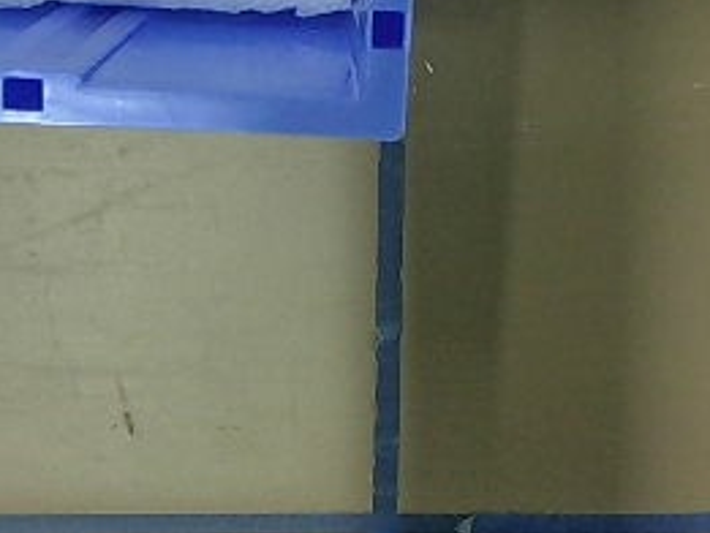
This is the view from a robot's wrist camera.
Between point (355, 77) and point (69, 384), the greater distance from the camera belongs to point (69, 384).
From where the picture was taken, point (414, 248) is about 49 cm away.
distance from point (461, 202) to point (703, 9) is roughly 12 cm
